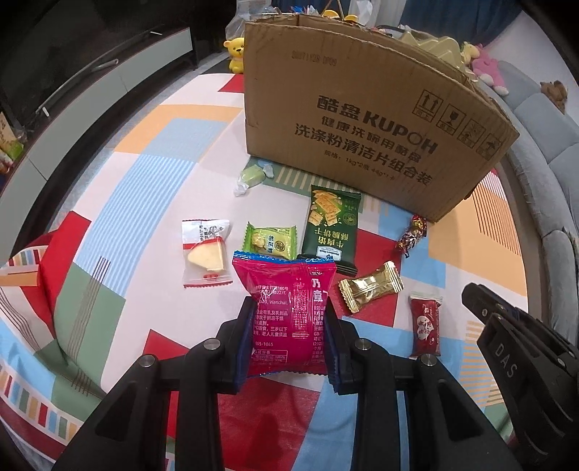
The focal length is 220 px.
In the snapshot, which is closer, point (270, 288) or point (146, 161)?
point (270, 288)

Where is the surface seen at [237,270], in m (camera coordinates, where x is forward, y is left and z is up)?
(0.113, 0.025, -0.013)

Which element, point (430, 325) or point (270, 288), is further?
point (430, 325)

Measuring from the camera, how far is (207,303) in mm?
171

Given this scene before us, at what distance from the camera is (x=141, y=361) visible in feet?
0.205

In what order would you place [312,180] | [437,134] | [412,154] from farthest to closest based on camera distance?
[312,180], [412,154], [437,134]

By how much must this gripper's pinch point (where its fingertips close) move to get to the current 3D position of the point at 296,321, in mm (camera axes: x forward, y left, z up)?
(-34, -4, 1)

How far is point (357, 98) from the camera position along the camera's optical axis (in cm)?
13.0

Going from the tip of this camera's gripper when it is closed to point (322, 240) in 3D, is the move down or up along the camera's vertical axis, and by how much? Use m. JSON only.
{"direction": "up", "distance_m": 0.039}

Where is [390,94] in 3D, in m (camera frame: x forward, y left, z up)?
(0.116, -0.072, 0.106)

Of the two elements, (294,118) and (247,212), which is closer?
(294,118)

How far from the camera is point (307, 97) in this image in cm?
14.5

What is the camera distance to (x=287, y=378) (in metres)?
0.151

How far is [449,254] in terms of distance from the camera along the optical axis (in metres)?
0.206

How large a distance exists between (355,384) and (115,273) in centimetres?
22.5

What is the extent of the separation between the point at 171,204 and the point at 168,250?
5.3cm

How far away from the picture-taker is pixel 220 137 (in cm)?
25.4

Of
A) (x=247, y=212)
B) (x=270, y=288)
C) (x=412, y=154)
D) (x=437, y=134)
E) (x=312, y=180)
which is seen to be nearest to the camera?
(x=270, y=288)

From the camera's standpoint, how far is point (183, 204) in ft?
0.687

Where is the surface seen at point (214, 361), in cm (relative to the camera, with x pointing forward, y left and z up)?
(7.0, 2.6, -4.2)

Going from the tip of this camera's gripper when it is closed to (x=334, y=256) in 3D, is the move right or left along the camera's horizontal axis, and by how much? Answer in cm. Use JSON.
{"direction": "right", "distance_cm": 4.0}

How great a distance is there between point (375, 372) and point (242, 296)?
132 mm

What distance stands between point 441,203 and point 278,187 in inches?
6.76

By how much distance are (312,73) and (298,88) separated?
1.9 cm

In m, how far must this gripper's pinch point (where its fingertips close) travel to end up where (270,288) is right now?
0.032

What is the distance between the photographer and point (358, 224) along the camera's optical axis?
211 mm
